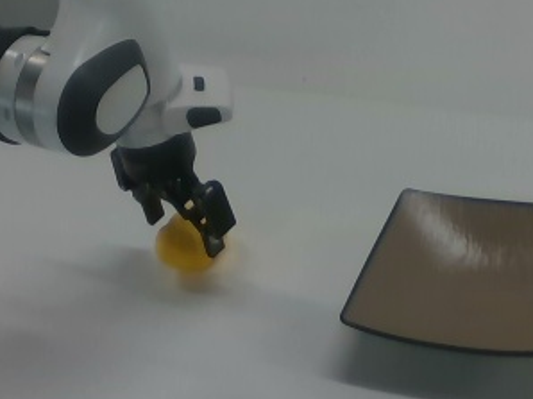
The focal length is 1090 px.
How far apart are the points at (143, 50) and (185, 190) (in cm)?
17.8
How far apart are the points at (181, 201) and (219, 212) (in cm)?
4.4
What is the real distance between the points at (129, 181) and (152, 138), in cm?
16.1
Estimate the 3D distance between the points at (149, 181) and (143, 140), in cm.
6.0
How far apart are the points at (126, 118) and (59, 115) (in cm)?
6.6
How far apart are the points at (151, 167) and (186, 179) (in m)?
0.044
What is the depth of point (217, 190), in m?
1.078
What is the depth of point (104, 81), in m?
0.908
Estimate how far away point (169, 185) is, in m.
1.099
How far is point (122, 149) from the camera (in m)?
1.055
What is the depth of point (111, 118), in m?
0.925
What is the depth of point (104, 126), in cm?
92.0
